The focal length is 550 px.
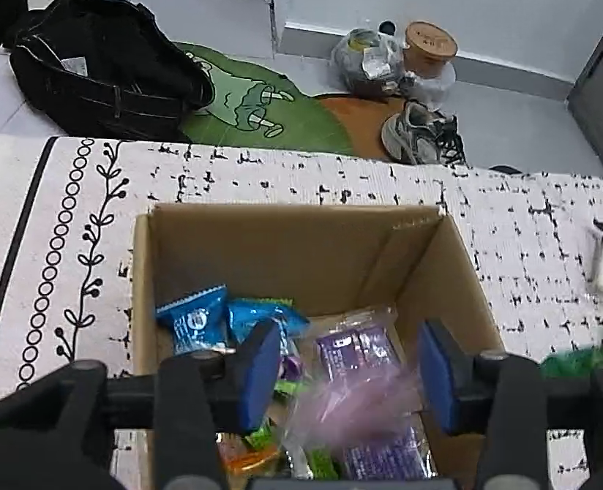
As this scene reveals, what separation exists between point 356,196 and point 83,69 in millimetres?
632

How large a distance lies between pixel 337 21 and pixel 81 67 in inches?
29.77

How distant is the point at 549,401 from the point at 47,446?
0.276ft

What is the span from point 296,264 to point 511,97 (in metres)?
1.402

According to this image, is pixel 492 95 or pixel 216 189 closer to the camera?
pixel 216 189

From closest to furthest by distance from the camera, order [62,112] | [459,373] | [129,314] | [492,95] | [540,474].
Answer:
[540,474]
[459,373]
[129,314]
[62,112]
[492,95]

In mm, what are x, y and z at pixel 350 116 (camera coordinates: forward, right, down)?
(1217, 109, -293)

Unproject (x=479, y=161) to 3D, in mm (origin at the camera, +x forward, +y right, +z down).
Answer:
(1257, 430, -200)

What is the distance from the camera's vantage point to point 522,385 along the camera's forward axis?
89mm

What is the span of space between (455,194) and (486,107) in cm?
111.2

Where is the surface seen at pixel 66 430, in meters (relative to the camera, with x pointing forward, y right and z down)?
(0.075, -0.036, 0.029)

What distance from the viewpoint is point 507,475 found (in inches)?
2.51

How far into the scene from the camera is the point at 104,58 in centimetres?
86.3

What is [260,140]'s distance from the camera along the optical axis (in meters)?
1.109

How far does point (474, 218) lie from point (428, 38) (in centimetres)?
96.6

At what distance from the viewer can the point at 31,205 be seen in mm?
340

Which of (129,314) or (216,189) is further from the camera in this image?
(216,189)

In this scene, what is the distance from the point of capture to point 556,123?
4.747 feet

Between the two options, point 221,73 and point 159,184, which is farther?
point 221,73

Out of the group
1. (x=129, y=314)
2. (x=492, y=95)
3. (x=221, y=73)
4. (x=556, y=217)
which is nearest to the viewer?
(x=129, y=314)

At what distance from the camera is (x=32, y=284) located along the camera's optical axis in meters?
0.307

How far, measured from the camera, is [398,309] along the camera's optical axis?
1.080 feet

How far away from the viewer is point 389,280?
0.313 m
